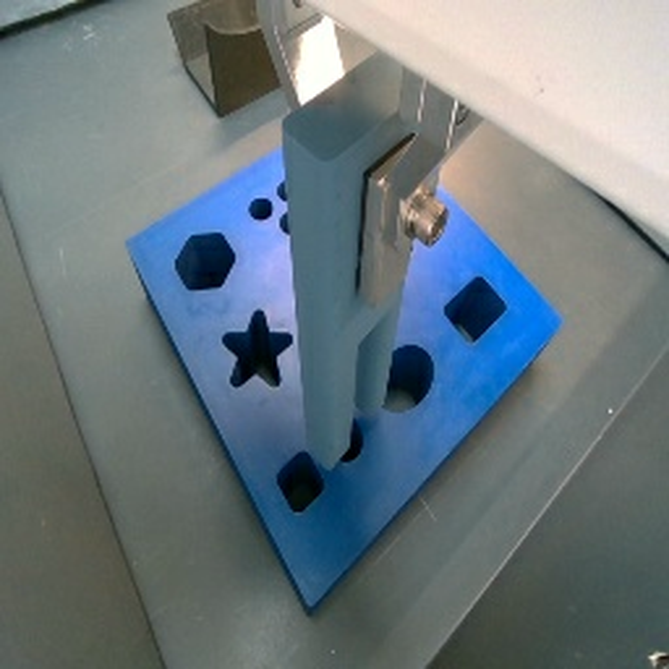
> Camera-to-pixel column 32, row 197 range, in centimeters? A rough figure will do.
about 38 cm
> Any idea how far pixel column 252, row 184 is from pixel column 134, row 557, in centimeters? A rough figure will do.
about 22 cm
> Need depth of pixel column 442, row 429 from the camera. Give it in centimeters. A rough figure will do.
about 25 cm
> Depth estimate for pixel column 61, row 309, please. Give it in centimeters. A rough figure will do.
about 33 cm
> Estimate depth: pixel column 252, row 184. Give it in centimeters. A rough figure will do.
about 33 cm
> Estimate the camera's range to pixel column 134, row 557. Give it in centimeters. A rough figure will do.
about 26 cm
> What margin of depth does pixel column 215, row 74 have over pixel column 212, row 307, in centimeters? A rough figure will do.
about 12 cm
